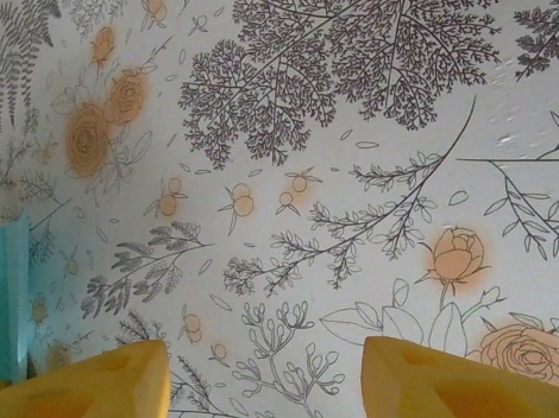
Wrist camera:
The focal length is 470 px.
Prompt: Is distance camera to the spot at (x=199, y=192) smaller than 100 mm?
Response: no

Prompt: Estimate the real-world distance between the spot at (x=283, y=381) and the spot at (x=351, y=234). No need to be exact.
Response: ~72 mm

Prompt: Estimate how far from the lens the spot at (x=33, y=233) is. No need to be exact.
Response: ~302 mm

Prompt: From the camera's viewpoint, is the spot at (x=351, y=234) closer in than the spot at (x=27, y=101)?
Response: yes

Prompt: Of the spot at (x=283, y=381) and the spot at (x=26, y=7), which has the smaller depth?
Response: the spot at (x=283, y=381)

